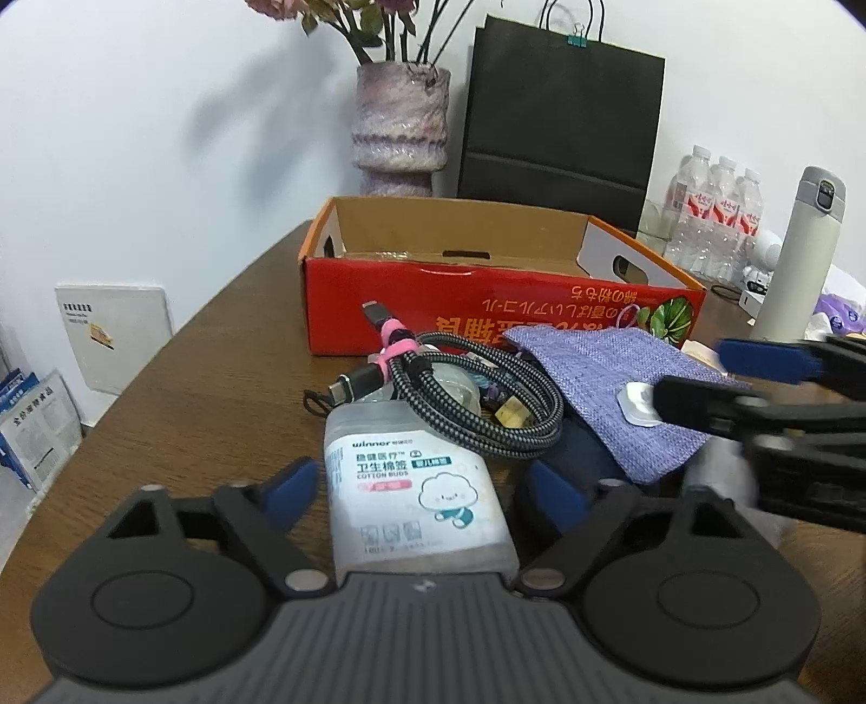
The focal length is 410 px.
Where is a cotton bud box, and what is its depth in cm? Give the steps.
Pixel: (417, 488)
Opposite edges: (327, 485), (490, 480)
Size in the image = sqrt((490 - 327)^2 + (485 - 480)^2) = 163 px
Real size: about 5.9 cm
Depth = focal length * real size / size in the image = 410 * 5.9 / 163 = 14.8 cm
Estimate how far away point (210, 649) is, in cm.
3.9
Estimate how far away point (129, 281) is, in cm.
69.4
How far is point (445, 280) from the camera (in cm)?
25.0
